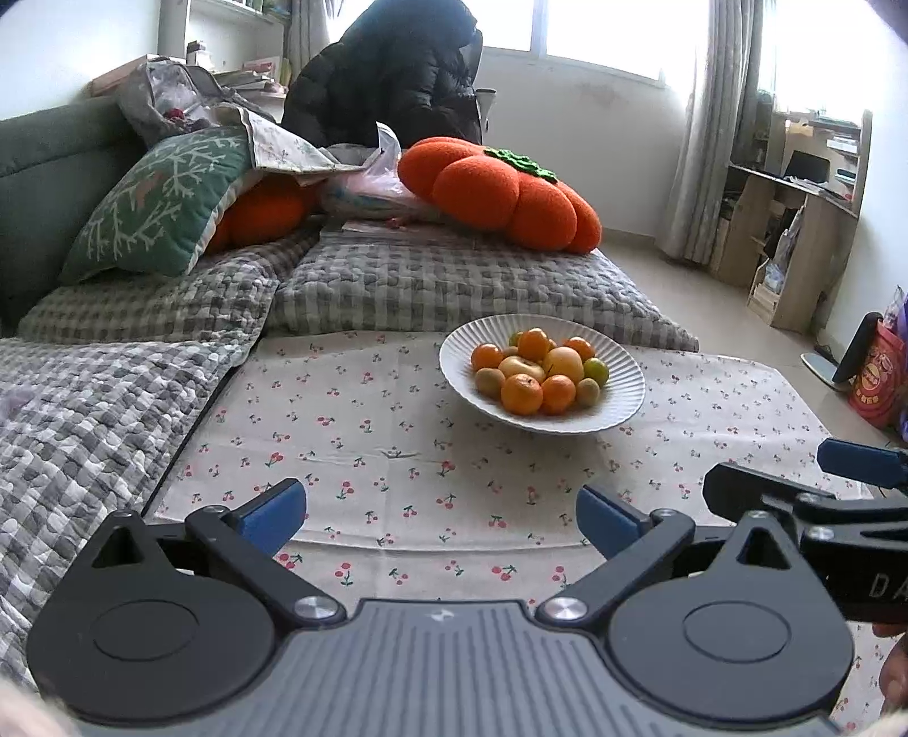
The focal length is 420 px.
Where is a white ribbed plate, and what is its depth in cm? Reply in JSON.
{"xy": [619, 409], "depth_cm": 37.2}
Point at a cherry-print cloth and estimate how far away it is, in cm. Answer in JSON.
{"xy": [369, 431], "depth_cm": 39.0}
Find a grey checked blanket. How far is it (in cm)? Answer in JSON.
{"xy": [103, 397], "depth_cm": 30.5}
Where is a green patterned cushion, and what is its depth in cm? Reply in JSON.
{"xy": [165, 199], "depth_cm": 46.1}
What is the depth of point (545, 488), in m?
0.343
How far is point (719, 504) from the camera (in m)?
0.121
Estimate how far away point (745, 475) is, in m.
0.110
